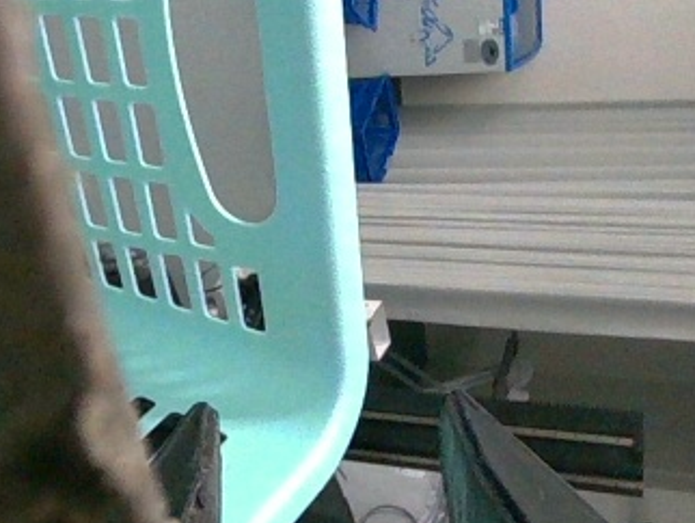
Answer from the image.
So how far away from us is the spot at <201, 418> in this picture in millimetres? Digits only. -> 97
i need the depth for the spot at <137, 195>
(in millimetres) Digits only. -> 269
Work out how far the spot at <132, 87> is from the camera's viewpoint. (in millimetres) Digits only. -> 249
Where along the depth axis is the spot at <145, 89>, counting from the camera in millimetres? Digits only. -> 246
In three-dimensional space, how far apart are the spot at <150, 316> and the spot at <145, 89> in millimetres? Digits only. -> 82
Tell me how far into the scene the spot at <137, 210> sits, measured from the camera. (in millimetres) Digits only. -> 282
